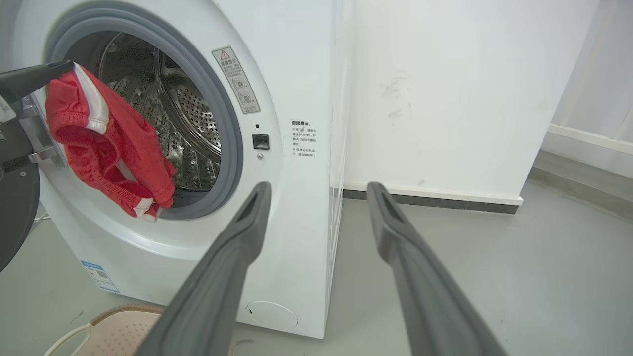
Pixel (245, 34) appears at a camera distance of 10.1in.
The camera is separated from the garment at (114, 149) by 12.4in.
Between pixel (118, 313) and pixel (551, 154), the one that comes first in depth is pixel (118, 313).
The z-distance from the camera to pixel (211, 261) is 2.8in.
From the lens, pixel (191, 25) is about 11.0in away.
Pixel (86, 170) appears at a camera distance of 11.8in.
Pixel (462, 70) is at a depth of 29.2in.
